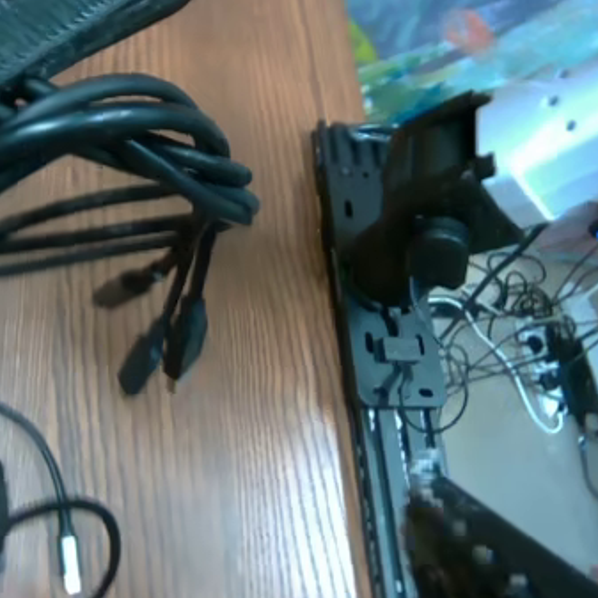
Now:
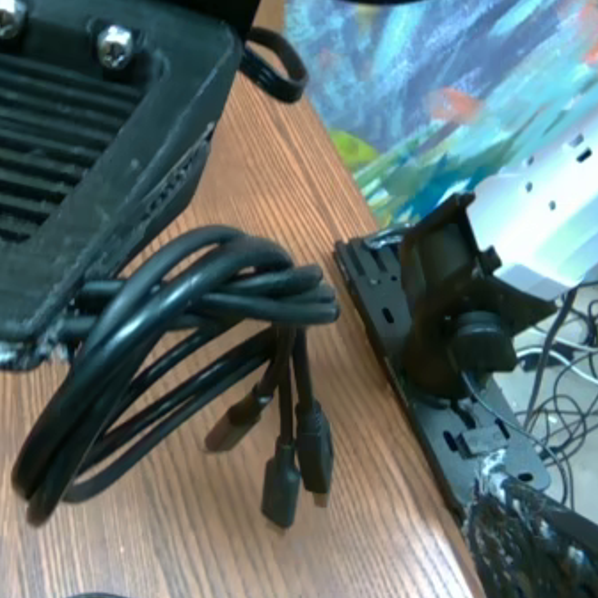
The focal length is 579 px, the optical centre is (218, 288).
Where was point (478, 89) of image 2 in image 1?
[498, 24]
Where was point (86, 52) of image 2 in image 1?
moved
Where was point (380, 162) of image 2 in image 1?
[376, 68]
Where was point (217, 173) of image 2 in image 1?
[217, 9]
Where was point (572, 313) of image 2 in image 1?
[495, 278]
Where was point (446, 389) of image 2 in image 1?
[385, 292]
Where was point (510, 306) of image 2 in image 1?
[483, 221]
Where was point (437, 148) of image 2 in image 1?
[435, 73]
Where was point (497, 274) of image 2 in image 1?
[486, 183]
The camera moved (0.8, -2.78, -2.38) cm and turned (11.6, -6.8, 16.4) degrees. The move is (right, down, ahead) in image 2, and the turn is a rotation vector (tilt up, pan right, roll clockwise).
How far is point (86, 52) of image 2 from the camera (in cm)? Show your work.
Match in image 1: it moved, so can't triangulate
Depth ~ 11.0 cm
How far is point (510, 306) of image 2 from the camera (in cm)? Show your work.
Match in image 1: (483, 221)
Lens distortion: small
Corrected for the turn = (483, 221) rotated by (-11.6, 6.8, -16.4) degrees = (550, 251)
Shift in y = 251 - 306 = -55 px
Pixels from centre = 251 - 288 = -37 px
Depth = (focal length * move down - pixels from centre * move ahead) / shift = (579 * (-2.78) - (-37) * (-2.38)) / (-55) = (-1609.62 - 88.06) / (-55) = -1697.68 / (-55) = 30.9 cm
